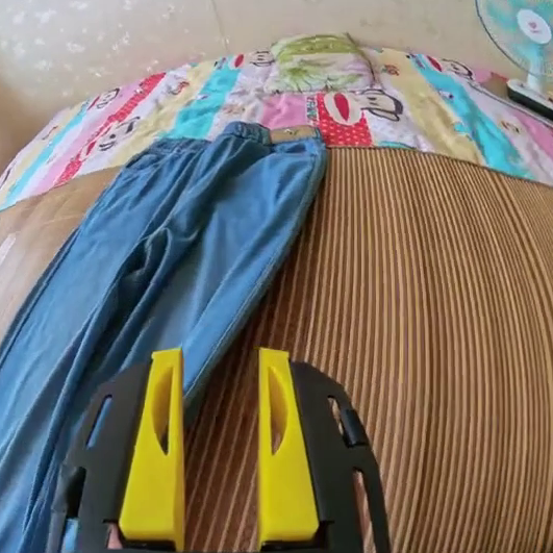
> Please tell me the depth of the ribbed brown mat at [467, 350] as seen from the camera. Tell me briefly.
Roughly 28.4 cm from the viewpoint.
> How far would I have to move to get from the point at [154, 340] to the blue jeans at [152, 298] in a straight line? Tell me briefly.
About 6.1 cm, straight-line.
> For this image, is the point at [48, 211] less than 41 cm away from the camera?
No
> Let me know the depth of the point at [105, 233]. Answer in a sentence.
That's 45.6 cm.
